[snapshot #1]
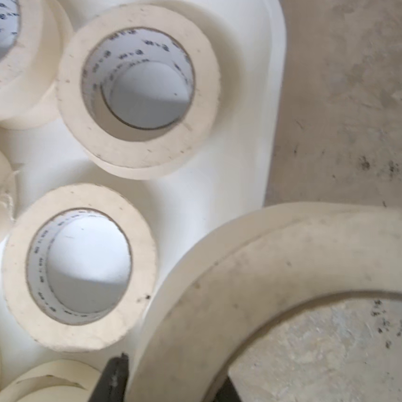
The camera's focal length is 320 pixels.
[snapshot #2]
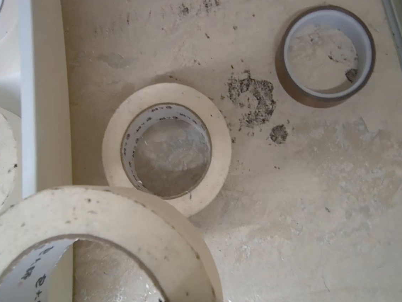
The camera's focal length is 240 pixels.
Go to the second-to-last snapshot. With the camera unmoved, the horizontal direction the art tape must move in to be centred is right.
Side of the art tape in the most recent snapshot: right.
